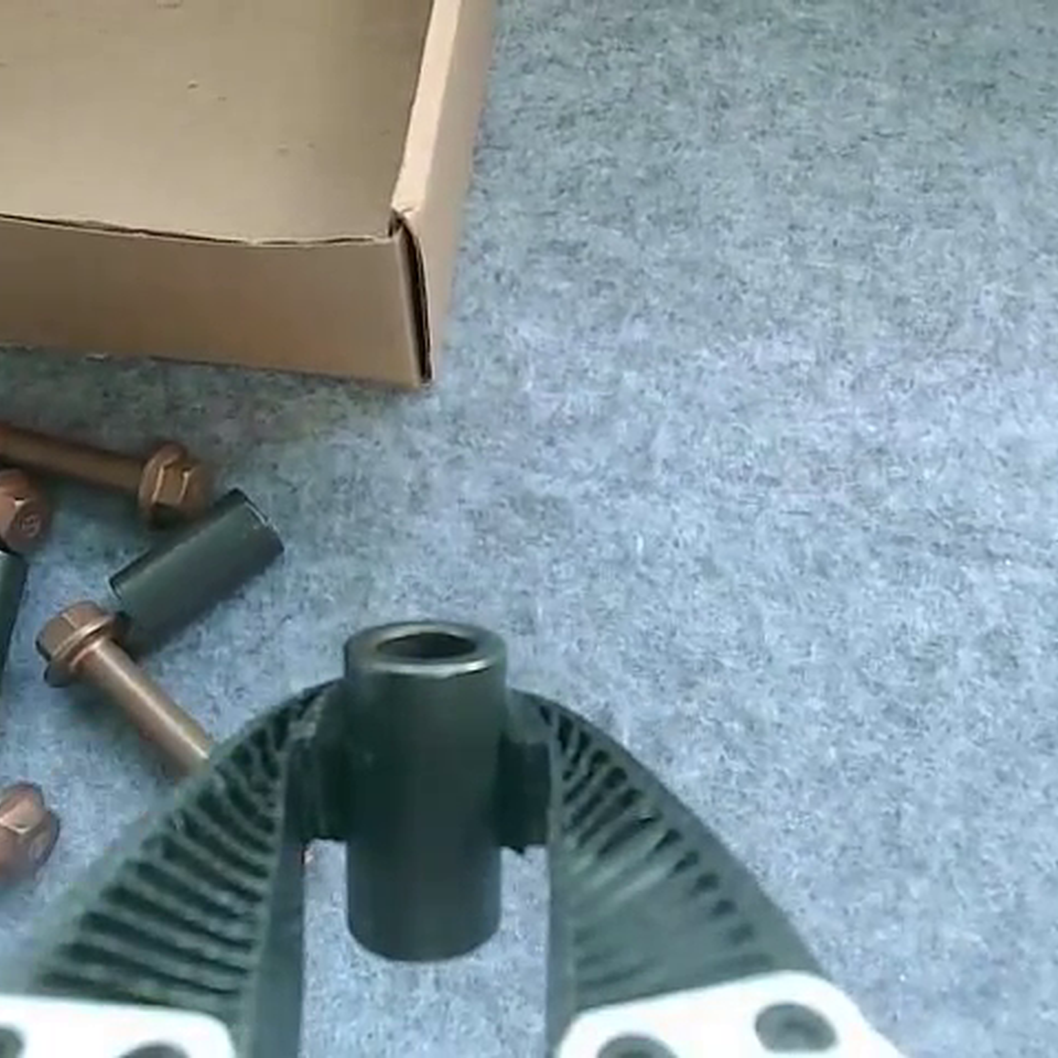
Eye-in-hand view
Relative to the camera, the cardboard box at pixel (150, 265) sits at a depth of 20.0 centimeters.
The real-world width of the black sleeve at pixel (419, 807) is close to 1.7 centimeters.
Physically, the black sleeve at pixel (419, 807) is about 3.8 centimeters in length.
